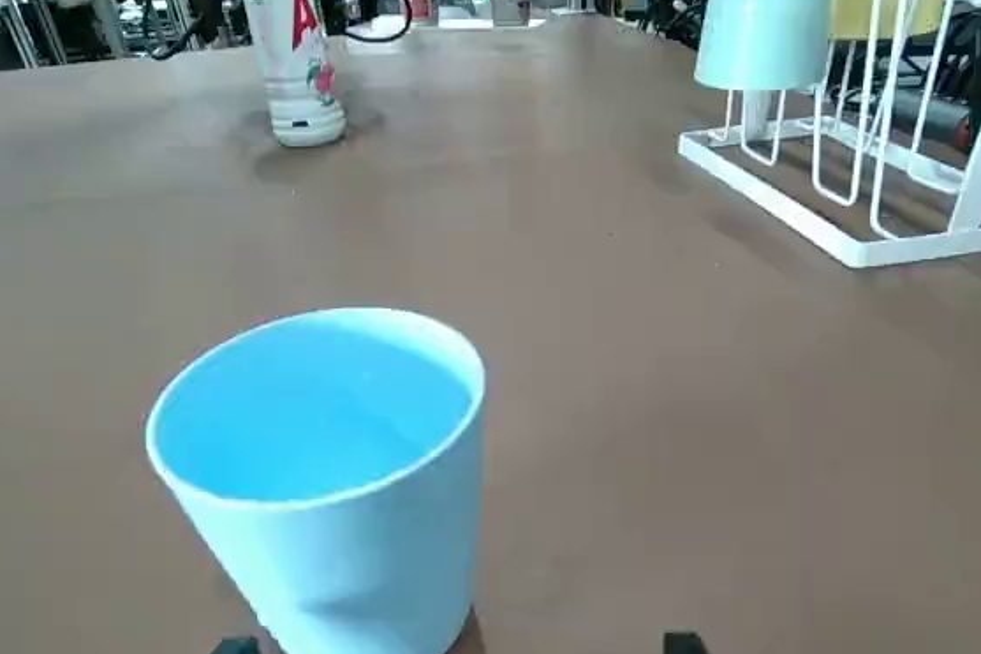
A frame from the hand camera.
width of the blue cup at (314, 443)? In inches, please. I'd put it at 2.7 inches.
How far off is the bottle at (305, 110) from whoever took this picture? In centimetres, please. Roughly 58.3 centimetres.
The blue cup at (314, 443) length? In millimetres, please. I'd say 99 millimetres.
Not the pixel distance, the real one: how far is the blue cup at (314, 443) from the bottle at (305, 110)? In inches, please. Just about 18.8 inches.
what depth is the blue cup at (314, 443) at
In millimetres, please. Around 201 millimetres.
